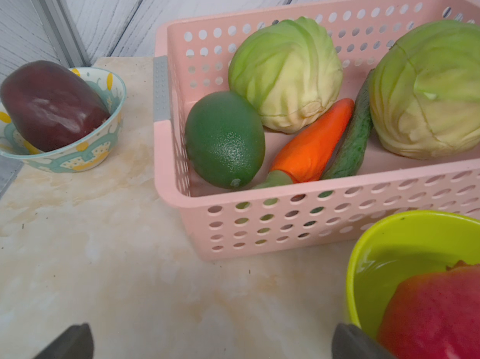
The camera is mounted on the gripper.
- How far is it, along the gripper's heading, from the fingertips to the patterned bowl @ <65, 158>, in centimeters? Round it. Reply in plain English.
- In the pointing direction, the distance still to close between the jaws and the patterned bowl @ <65, 158> is 12 cm.
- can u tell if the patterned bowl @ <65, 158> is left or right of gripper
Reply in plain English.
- Relative to the gripper, the patterned bowl @ <65, 158> is on the left.
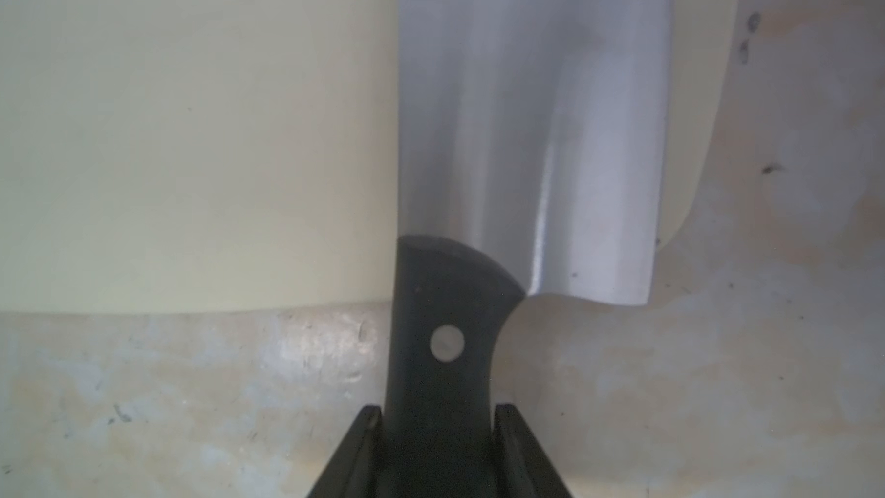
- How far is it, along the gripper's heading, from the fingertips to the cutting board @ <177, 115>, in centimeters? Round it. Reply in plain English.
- In the pointing direction, the distance still to close between the jaws and the cutting board @ <177, 115> is 3 cm.
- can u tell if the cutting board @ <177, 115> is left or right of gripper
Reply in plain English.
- Relative to the gripper, the cutting board @ <177, 115> is on the left.
